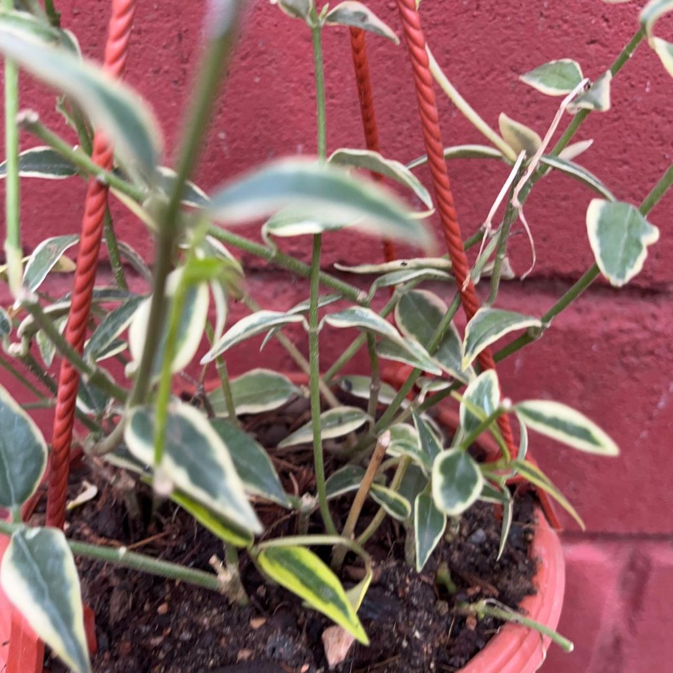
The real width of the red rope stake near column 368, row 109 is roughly 5 mm.
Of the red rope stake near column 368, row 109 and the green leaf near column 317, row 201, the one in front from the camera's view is the green leaf.
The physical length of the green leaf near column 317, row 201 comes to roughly 50 mm.
